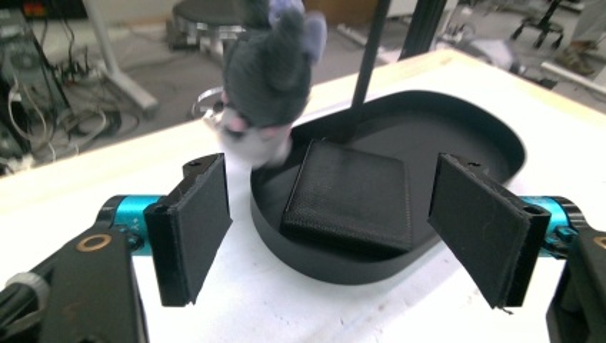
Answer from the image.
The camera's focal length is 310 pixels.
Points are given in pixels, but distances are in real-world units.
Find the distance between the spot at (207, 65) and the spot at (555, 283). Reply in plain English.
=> Straight-line distance, the spot at (207, 65) to the spot at (555, 283): 72.3 inches.
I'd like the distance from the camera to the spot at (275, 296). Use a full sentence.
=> The picture puts the spot at (275, 296) at a depth of 8.1 inches.
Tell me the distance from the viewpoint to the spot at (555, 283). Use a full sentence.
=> From the lens, the spot at (555, 283) is about 9.2 inches away.
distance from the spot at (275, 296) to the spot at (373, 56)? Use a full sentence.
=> The Euclidean distance from the spot at (275, 296) to the spot at (373, 56) measures 8.3 inches.
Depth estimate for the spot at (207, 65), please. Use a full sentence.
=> The z-distance from the camera to the spot at (207, 65) is 69.6 inches.
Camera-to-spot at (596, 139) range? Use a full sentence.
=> From the viewpoint of this photo, the spot at (596, 139) is 15.5 inches away.
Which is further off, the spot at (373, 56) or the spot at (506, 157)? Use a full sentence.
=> Between the spot at (373, 56) and the spot at (506, 157), the greater distance from the camera belongs to the spot at (506, 157).
